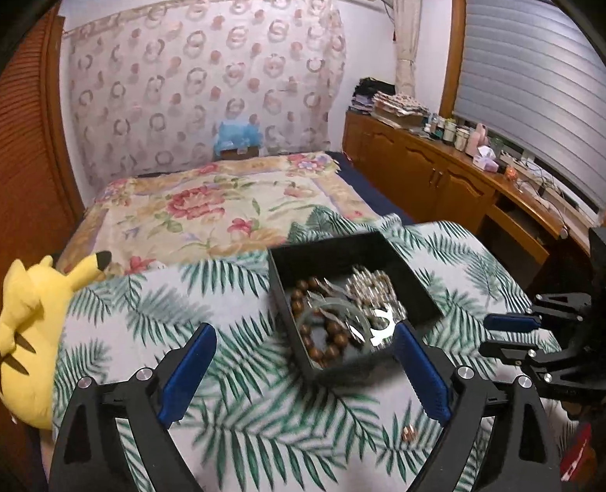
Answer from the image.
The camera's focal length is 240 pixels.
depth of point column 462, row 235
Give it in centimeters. 38.1
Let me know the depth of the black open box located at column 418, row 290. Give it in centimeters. 21.1
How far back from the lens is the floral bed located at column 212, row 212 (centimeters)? 89.2
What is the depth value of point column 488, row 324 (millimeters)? 160
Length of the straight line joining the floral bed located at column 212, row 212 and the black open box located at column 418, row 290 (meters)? 0.847
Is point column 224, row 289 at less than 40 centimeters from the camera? Yes.
